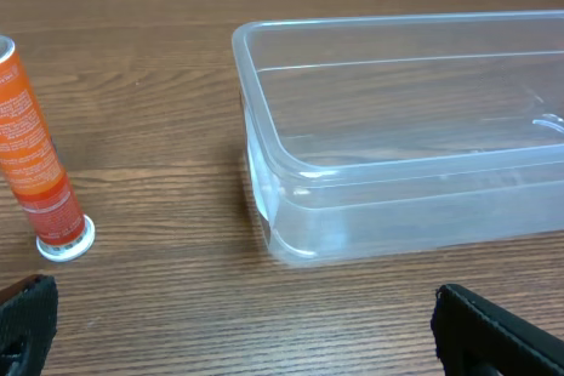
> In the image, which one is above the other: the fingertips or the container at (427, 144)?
the container at (427, 144)
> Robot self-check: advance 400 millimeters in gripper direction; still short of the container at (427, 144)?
nope
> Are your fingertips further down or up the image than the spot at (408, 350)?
up
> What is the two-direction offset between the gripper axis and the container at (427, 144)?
right 151 millimeters, then down 60 millimeters
